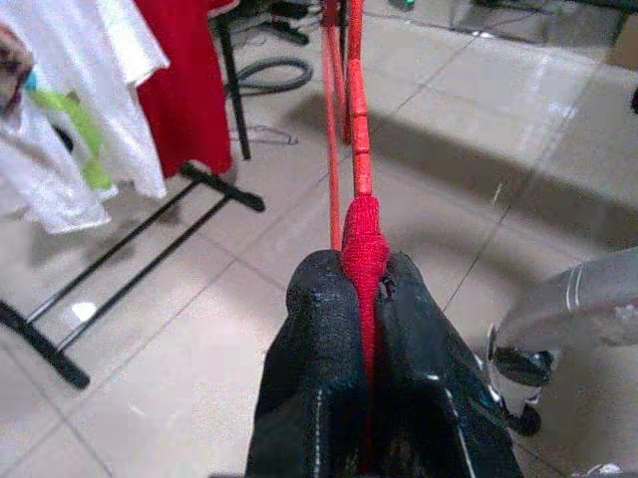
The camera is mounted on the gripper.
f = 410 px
How far away does the surface at (222, 244) sit from the point where this was shot in centimeters?
116.6

Give the 3D distance separating the surface at (614, 386) and the surface at (88, 283). In centimeters, please.
133.4

Check which of the surface at (530, 447) and the surface at (88, 283) is farther from the camera.
surface at (88, 283)

